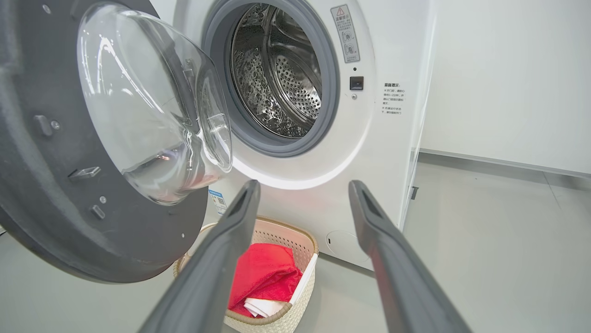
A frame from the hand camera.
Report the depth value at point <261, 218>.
23.1 inches
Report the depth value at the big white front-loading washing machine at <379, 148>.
14.6 inches
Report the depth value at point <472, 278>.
20.8 inches
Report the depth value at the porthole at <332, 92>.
14.9 inches
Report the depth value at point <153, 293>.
23.3 inches
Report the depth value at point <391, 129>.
13.7 inches
